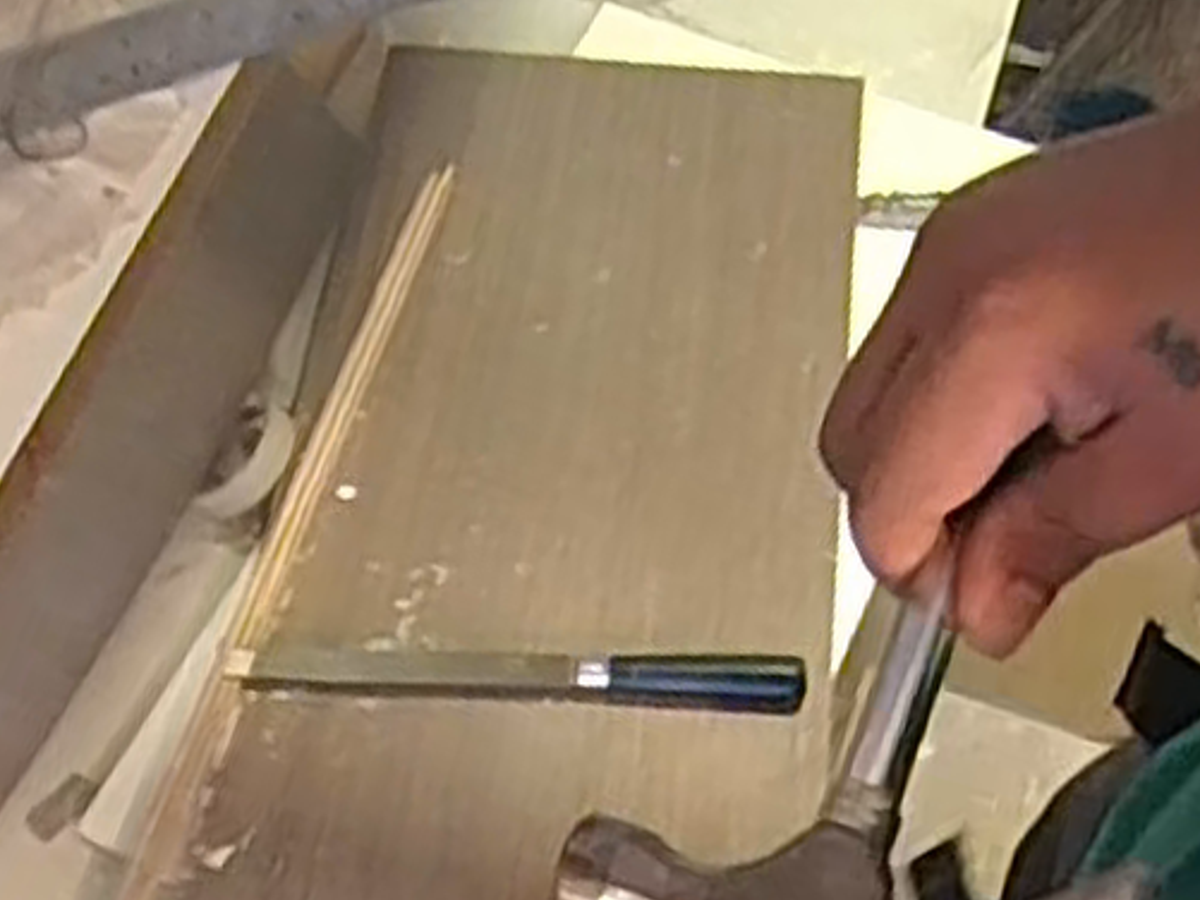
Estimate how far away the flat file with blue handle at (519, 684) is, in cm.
96.4
